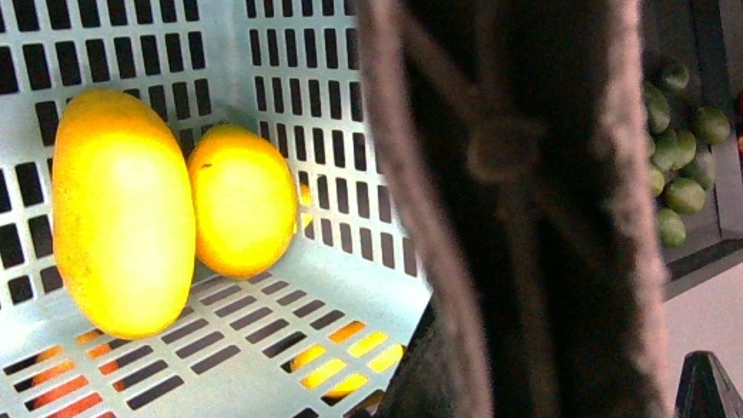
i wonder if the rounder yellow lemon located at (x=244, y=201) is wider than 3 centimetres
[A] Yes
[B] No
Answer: A
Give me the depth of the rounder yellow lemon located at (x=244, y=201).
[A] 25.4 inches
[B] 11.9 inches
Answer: B
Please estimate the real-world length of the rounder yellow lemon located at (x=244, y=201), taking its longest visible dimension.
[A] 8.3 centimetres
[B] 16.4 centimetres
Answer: A
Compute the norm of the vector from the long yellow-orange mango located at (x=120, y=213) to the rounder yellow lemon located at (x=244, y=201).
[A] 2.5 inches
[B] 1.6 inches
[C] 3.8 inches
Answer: A
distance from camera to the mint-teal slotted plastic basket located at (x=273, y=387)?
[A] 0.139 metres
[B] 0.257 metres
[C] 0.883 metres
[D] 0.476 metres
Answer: B
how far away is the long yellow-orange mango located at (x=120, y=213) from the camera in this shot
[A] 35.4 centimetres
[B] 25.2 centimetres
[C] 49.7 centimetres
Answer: B
